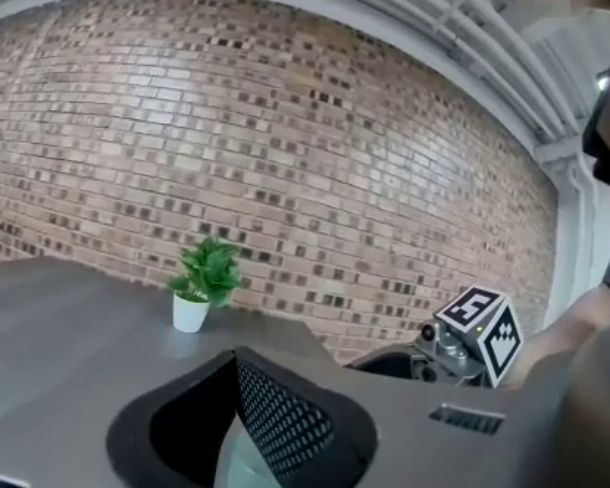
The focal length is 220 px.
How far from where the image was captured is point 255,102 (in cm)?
84.0

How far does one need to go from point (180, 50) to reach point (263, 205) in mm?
851

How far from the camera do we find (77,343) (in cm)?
26.9

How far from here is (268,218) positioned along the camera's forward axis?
88.3 cm

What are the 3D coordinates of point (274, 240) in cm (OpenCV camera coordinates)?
(-12.3, -1.5, 89.5)

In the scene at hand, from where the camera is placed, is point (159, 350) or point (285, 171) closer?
point (159, 350)

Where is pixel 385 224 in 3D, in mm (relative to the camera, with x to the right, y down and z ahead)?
(382, -90, 1068)

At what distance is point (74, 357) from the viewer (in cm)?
23.4

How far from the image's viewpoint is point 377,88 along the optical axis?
3.426ft

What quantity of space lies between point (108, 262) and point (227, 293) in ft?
1.972

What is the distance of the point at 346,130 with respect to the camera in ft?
3.230

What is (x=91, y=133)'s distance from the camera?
0.600m

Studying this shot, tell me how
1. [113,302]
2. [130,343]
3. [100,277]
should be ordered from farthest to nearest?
[100,277]
[113,302]
[130,343]

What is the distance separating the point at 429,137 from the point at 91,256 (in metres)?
1.784

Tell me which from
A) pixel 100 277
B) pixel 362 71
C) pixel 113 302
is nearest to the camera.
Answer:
pixel 113 302

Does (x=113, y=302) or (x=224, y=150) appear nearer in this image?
(x=113, y=302)

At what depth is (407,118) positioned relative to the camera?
1109 mm

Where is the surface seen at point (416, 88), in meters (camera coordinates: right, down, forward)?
(0.702, -0.872, 1.140)

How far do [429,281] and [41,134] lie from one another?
211.2 centimetres

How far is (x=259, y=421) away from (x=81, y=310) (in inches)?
24.49

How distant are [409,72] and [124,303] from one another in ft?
5.892

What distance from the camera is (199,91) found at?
0.756m
